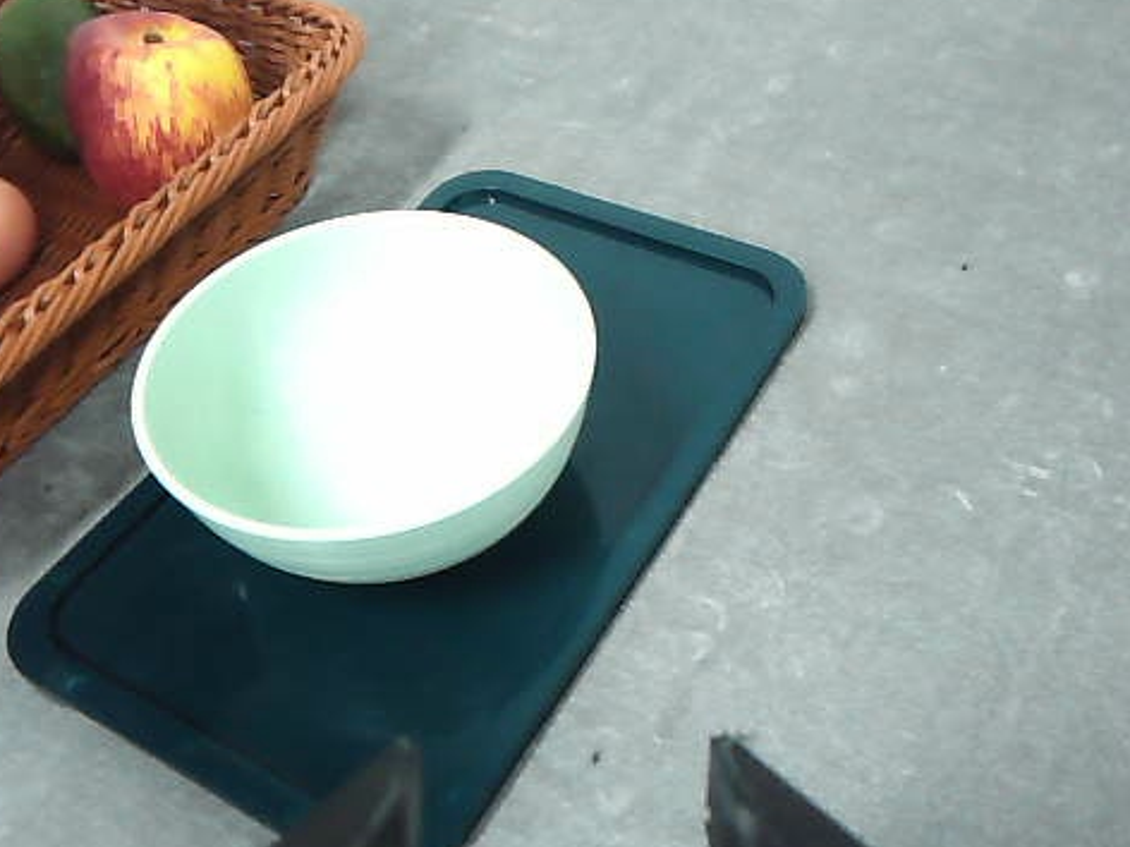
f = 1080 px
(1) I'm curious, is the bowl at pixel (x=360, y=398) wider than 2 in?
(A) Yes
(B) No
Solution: (A)
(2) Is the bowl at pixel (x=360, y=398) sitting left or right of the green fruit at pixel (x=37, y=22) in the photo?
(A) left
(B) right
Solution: (B)
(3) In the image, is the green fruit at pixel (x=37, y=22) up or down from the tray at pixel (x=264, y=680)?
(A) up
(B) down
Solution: (A)
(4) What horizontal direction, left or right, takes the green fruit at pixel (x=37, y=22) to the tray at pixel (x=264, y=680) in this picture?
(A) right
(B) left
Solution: (A)
